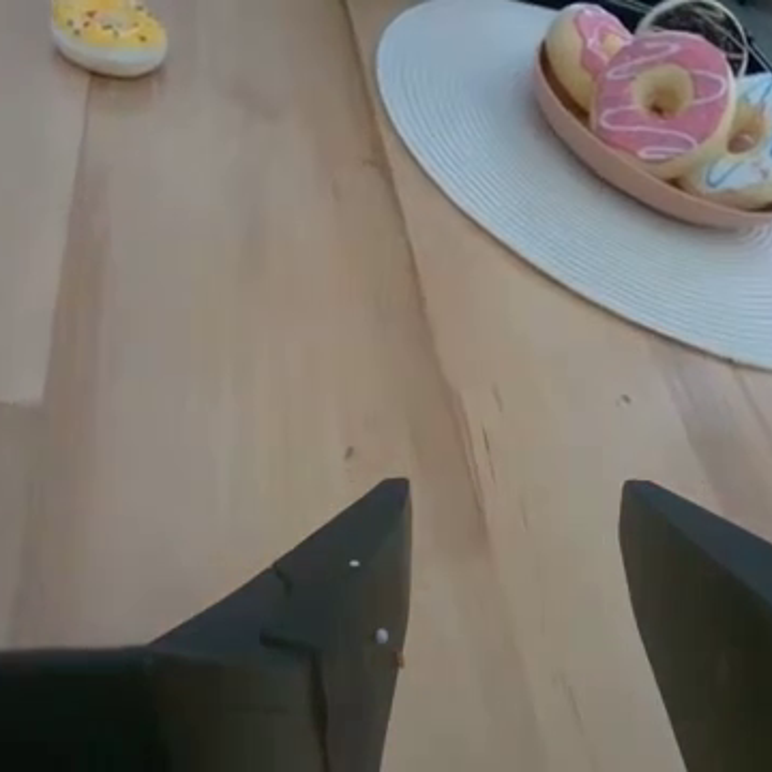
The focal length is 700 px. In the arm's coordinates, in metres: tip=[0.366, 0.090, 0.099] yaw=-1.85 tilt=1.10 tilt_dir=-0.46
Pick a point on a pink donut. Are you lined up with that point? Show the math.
Pink donut: at (663, 88)
Going straight down, the gripper lands at: (362, 717)
Gap right in the image ≈ 0.128 m
Gap up in the image ≈ 0.333 m
Image right, in the arm's axes = (cos(yaw), sin(yaw)) = (cos(-1.85), sin(-1.85)) = (-0.276, -0.961)
Image up, in the arm's axes = (-sin(yaw), cos(yaw)) = (0.961, -0.276)
Move = gap right × image right + gap up × image up = 0.128 × (-0.276, -0.961) + 0.333 × (0.961, -0.276) = (0.285, -0.215) m
New position = tip + move = (0.366, 0.090) + (0.285, -0.215) = (0.651, -0.125) m
Distance to move = √(0.285² + (-0.215)²) = 0.357 m
Lined up (within 0.02 m)? 0.357 ≥ 0.02, so no
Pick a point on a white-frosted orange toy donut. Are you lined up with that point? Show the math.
White-frosted orange toy donut: at (758, 174)
Going straight down, the gripper lands at: (362, 717)
Gap right in the image ≈ 0.191 m
Gap up in the image ≈ 0.297 m
Image right, in the arm's axes = (cos(yaw), sin(yaw)) = (cos(-1.85), sin(-1.85)) = (-0.276, -0.961)
Image up, in the arm's axes = (-sin(yaw), cos(yaw)) = (0.961, -0.276)
Move = gap right × image right + gap up × image up = 0.191 × (-0.276, -0.961) + 0.297 × (0.961, -0.276) = (0.233, -0.266) m
New position = tip + move = (0.366, 0.090) + (0.233, -0.266) = (0.599, -0.176) m
Distance to move = √(0.233² + (-0.266)²) = 0.354 m
Lined up (within 0.02 m)? 0.354 ≥ 0.02, so no
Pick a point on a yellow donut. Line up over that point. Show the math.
Yellow donut: at (110, 39)
Going straight down, the gripper lands at: (362, 717)
Gap right in the image ≈ -0.147 m
Gap up in the image ≈ 0.265 m
Image right, in the arm's axes = (cos(yaw), sin(yaw)) = (cos(-1.85), sin(-1.85)) = (-0.276, -0.961)
Image up, in the arm's axes = (-sin(yaw), cos(yaw)) = (0.961, -0.276)
Move = gap right × image right + gap up × image up = -0.147 × (-0.276, -0.961) + 0.265 × (0.961, -0.276) = (0.295, 0.068) m
New position = tip + move = (0.366, 0.090) + (0.295, 0.068) = (0.661, 0.158) m
Distance to move = √(0.295² + 0.068²) = 0.303 m
Lined up already (within 0.02 m)? 0.303 ≥ 0.02, so no
